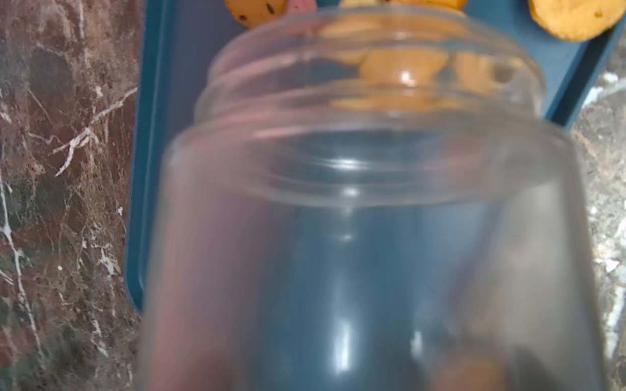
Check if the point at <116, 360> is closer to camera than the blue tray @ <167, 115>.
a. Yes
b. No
b. No
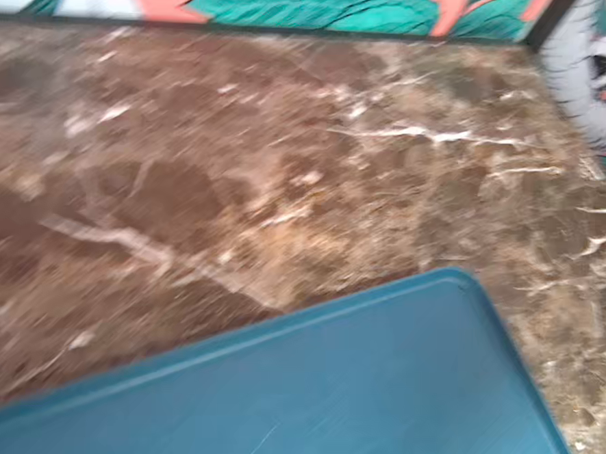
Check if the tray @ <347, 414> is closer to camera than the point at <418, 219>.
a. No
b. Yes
b. Yes
